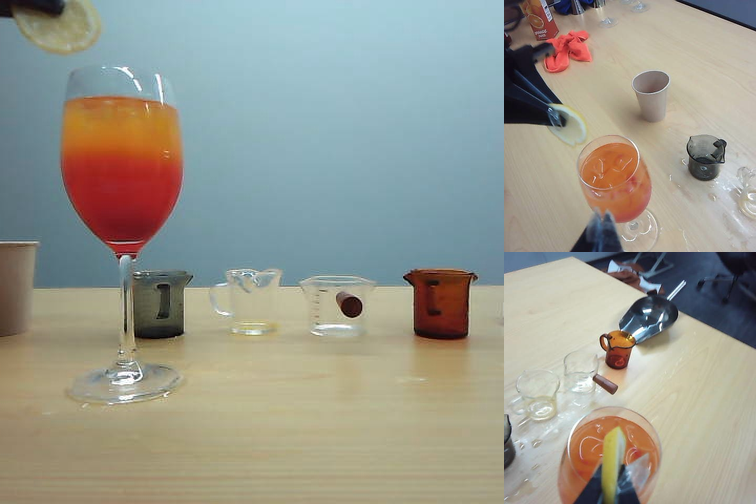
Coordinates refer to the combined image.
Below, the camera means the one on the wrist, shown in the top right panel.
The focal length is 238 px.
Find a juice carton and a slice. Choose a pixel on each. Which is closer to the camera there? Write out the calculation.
Juice carton: pixel (538, 18), depth ~ 78.9 cm
Slice: pixel (570, 126), depth ~ 22.0 cm
Compare the depths: 22.0 < 78.9
Closer to the camera: slice
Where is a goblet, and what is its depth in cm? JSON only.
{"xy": [612, 168], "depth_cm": 25.0}
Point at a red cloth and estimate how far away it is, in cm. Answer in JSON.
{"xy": [567, 50], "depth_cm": 75.9}
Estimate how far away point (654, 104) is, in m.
0.479
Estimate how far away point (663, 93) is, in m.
0.463
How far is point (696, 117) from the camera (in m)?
0.516
